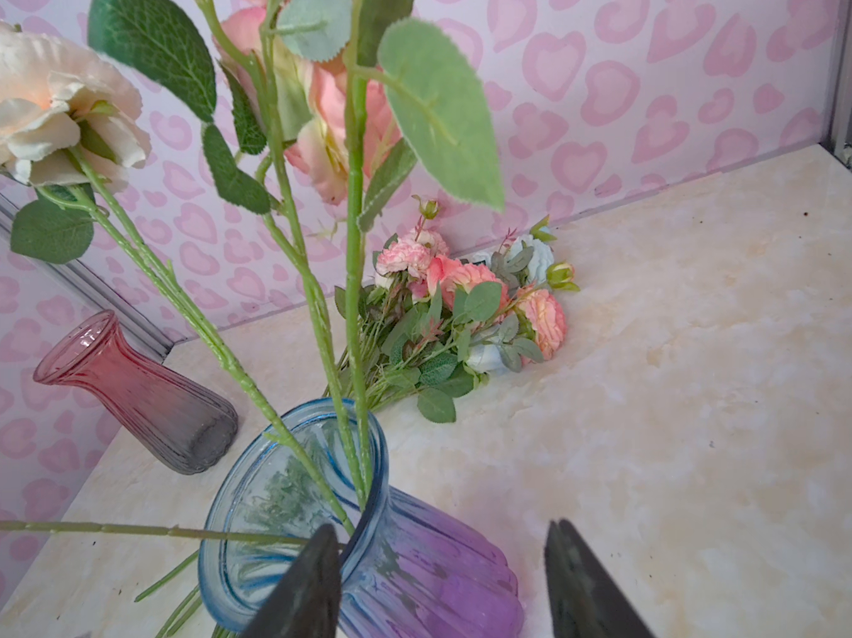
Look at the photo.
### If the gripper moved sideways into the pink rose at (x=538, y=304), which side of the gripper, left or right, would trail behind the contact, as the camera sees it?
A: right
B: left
B

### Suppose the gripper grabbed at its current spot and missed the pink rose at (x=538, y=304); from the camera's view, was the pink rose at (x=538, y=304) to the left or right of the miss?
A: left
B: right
B

